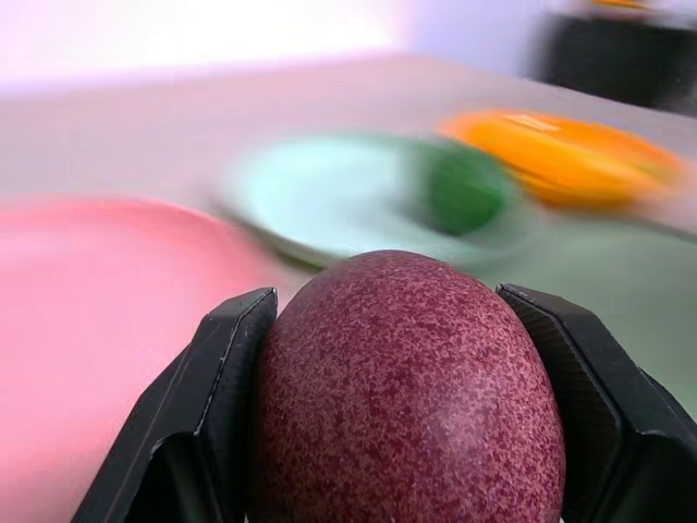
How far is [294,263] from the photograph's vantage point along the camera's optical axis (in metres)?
0.235

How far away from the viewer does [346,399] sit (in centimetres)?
6.2

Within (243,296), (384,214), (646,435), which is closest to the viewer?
(646,435)

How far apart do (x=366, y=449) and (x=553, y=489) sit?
29 mm

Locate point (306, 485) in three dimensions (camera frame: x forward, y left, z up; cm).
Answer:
(6.0, 0.6, -3.1)

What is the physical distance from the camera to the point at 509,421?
0.062 meters

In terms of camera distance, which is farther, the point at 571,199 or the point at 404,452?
the point at 571,199

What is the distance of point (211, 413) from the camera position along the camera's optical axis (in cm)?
6.1

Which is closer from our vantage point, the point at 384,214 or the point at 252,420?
the point at 252,420

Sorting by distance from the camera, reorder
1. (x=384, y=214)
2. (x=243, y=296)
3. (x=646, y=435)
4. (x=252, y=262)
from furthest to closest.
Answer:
(x=384, y=214) > (x=252, y=262) > (x=243, y=296) > (x=646, y=435)

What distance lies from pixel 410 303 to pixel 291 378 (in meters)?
0.023

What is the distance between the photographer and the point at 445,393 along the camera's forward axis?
6.1cm

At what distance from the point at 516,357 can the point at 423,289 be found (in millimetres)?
19

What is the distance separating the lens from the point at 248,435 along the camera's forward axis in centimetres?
7.1

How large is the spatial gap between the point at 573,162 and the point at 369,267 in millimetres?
307

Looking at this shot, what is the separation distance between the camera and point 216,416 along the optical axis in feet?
0.202

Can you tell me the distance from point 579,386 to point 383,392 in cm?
3.1

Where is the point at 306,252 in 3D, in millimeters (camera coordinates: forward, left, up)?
(221, 21, 6)

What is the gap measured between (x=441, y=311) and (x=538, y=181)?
0.287 metres

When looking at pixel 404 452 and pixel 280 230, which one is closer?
pixel 404 452

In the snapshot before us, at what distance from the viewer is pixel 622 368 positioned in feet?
0.211

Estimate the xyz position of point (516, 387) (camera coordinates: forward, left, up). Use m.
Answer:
(0.065, -0.026, -0.019)

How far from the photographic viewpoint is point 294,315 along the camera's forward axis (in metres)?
0.078
